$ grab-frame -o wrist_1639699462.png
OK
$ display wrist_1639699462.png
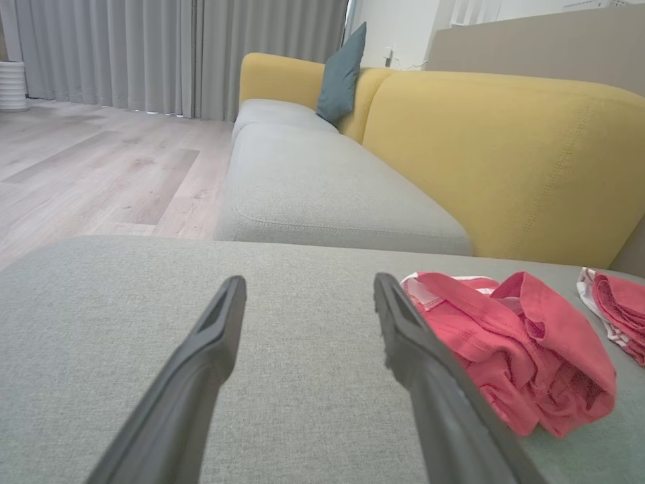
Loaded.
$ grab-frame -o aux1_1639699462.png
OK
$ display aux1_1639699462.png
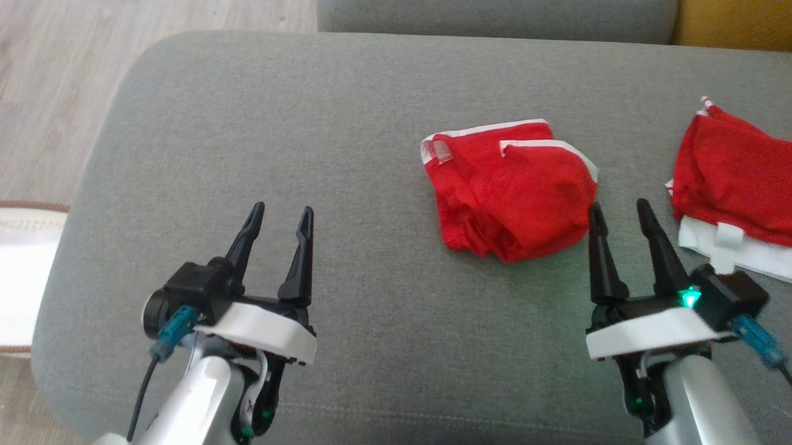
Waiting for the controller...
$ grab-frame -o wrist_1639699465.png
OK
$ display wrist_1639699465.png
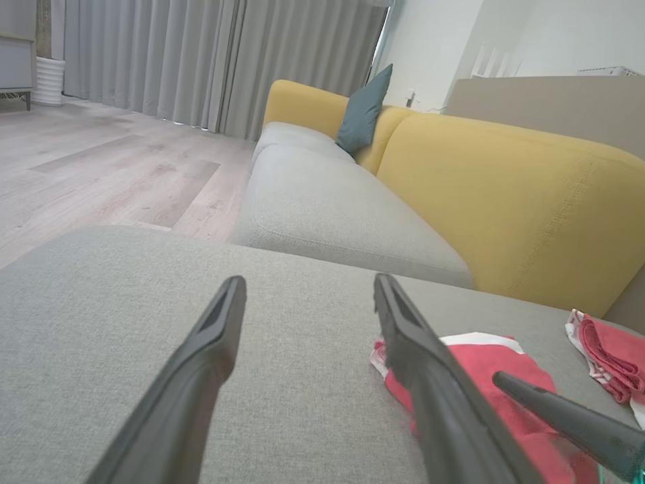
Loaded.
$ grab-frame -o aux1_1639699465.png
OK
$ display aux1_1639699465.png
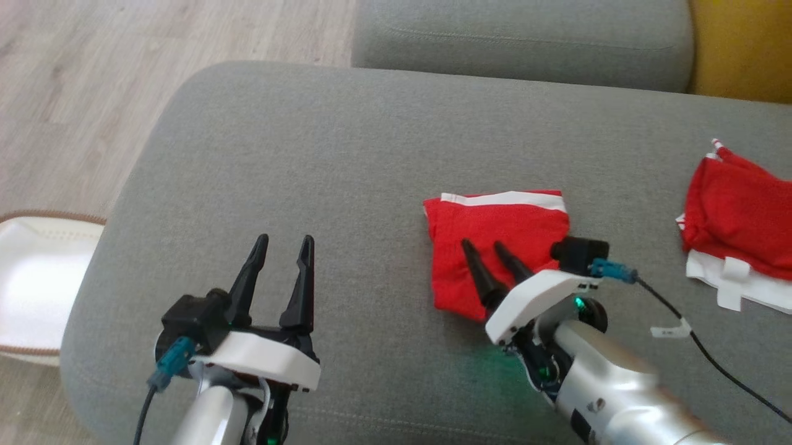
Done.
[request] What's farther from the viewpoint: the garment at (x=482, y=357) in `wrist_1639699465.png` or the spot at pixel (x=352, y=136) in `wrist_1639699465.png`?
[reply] spot at pixel (x=352, y=136) in `wrist_1639699465.png`
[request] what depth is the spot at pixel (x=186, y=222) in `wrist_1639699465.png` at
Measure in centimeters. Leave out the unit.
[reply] 134.9
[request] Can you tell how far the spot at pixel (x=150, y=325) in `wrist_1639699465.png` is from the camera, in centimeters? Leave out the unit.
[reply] 28.8
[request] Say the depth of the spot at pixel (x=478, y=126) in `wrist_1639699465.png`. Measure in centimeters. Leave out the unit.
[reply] 108.5
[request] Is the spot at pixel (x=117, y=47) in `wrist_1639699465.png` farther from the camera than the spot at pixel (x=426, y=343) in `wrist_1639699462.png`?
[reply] yes
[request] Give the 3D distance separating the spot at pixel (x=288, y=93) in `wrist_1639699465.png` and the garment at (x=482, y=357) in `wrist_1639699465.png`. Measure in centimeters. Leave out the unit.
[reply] 285.3
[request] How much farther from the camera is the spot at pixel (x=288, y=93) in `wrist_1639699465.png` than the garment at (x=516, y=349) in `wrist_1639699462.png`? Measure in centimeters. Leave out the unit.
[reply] 254.4
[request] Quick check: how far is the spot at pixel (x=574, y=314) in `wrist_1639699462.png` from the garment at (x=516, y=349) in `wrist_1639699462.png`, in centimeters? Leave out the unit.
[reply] 7.0
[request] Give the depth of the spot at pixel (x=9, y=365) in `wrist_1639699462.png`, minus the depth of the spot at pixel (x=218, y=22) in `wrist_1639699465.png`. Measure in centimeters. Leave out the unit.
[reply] -296.1
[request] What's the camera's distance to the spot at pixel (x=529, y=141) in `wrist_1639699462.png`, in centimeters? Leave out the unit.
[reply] 69.3
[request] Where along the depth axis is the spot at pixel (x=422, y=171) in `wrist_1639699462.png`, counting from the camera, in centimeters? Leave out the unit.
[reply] 107.8
